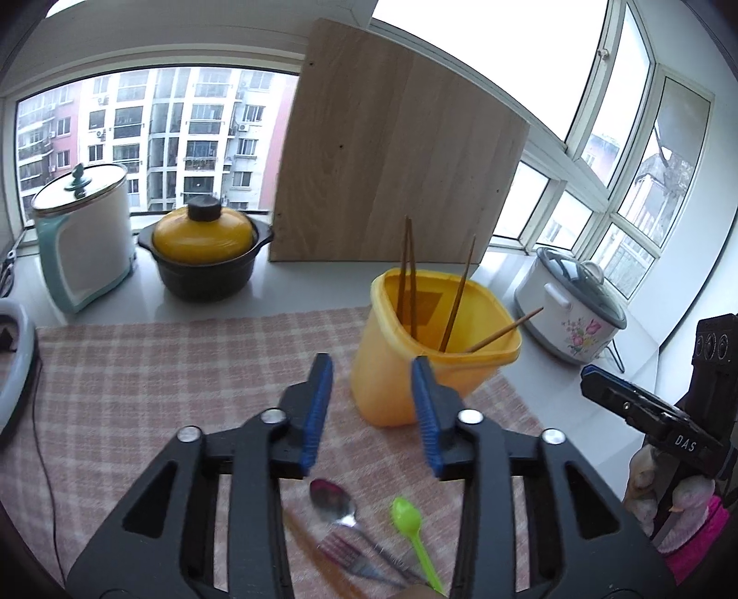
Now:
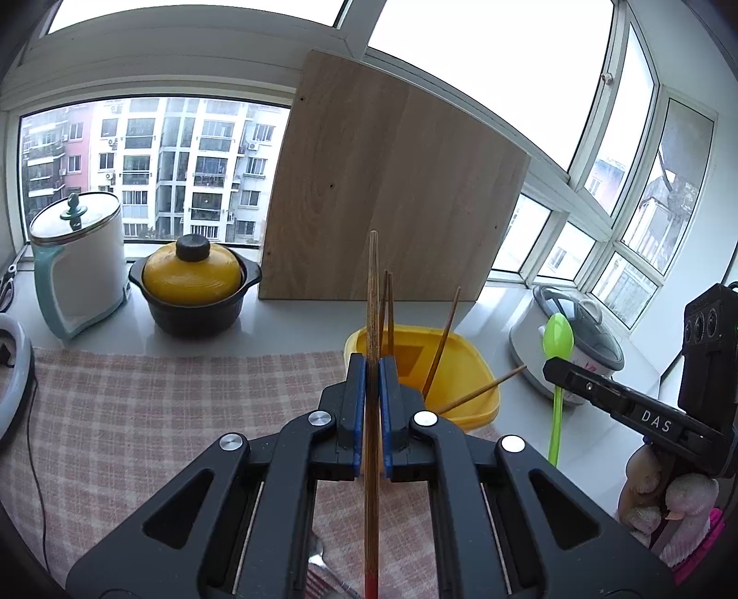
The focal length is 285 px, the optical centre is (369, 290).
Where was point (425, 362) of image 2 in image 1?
[444, 308]
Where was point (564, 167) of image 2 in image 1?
[561, 137]
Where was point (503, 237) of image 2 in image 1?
[504, 203]
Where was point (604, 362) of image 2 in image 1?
[609, 319]
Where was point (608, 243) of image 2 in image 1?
[605, 214]
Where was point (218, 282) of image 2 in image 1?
[230, 241]
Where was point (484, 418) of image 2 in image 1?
[508, 355]
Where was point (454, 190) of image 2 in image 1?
[457, 154]
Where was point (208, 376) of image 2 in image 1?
[223, 337]
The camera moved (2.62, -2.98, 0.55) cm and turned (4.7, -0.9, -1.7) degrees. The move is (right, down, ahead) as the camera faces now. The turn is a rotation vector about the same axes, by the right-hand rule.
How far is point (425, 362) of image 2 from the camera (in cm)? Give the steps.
Match in image 1: (444, 308)
Lens distortion: small
Without the rotation = (444, 308) rotated by (-4.7, 0.9, 1.7) degrees = (449, 334)
Disparity in y = 334 − 362 = -28 px
Pixels from centre = 334 − 290 = 44 px
Depth = (focal length × move down − pixels from centre × move ahead) ÷ disparity = (285 × (-2.98) − 44 × 0.55) ÷ (-28) = (-849.3 − 24.2) ÷ (-28) = -873.5 ÷ (-28) = 31.2 cm
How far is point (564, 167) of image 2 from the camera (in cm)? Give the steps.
Match in image 1: (561, 137)
Lens distortion: too large to triangulate
Depth by eye ≈ 78.1 cm
